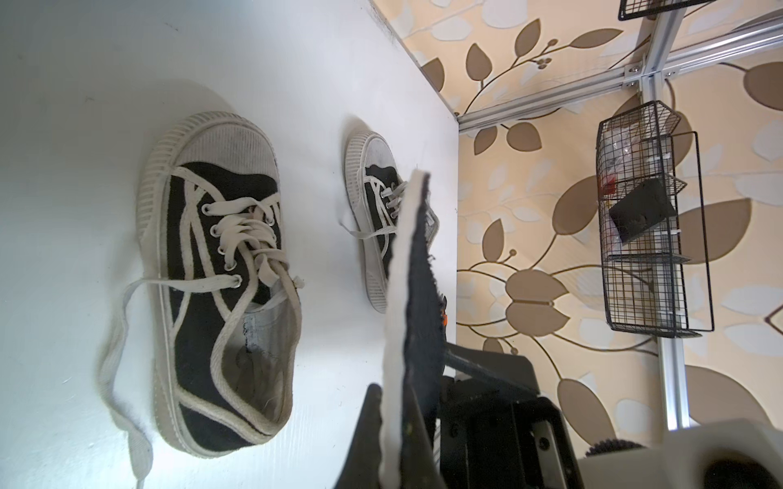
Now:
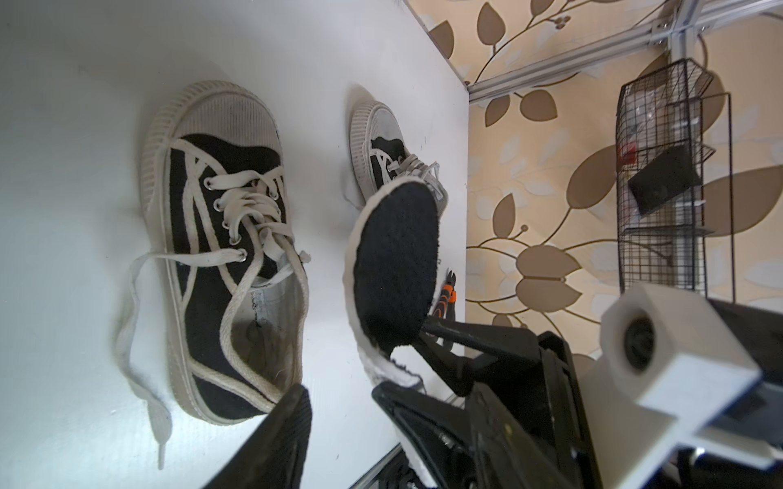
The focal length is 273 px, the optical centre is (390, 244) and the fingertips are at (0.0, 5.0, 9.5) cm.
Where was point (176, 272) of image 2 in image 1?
[169, 297]
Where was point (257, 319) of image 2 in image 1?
[248, 344]
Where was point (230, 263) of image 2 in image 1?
[224, 289]
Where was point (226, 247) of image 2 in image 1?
[221, 273]
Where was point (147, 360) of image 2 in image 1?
[131, 388]
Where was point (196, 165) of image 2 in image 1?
[195, 192]
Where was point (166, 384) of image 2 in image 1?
[150, 414]
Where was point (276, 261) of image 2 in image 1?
[270, 286]
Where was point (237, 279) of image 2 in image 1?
[230, 305]
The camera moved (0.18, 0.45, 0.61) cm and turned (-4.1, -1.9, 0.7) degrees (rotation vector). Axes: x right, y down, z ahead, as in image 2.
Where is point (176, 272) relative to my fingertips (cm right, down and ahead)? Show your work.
In image 1: (169, 297)
Lens distortion: small
With the camera's turn undone = (169, 297) rotated by (4.1, 1.9, -0.7) degrees = (186, 278)
Disparity in x = 186 − 176 = 10 px
Pixels from centre = 186 − 390 = -204 px
Depth = (focal length × move right − pixels from centre × move ahead) ÷ disparity = (273 × 0.18 − (-204) × 0.61) ÷ 10 = (49.14 − (-124.44)) ÷ 10 = 173.58 ÷ 10 = 17.4 cm
Right of the camera ≈ -13.6 cm
Down from the camera ≈ 1.6 cm
Offset = (right, down, depth) − fingertips = (-13.6, 1.6, 17.4) − (0.0, 5.0, 9.5) = (-13.6, -3.4, 7.9) cm
If I closed now, would that point be between the fingertips? no
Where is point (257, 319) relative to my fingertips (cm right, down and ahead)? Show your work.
In image 1: (248, 344)
Lens distortion: small
With the camera's turn undone = (248, 344) rotated by (4.1, 1.9, -0.7) degrees = (263, 323)
Disparity in x = 263 − 257 = 6 px, too small to triangulate
Depth by eye ≈ 23.7 cm
Right of the camera ≈ -11.5 cm
Down from the camera ≈ 6.1 cm
Offset = (right, down, depth) − fingertips = (-11.5, 6.1, 23.7) − (0.0, 5.0, 9.5) = (-11.5, 1.1, 14.2) cm
If I closed now, would that point be between the fingertips? no
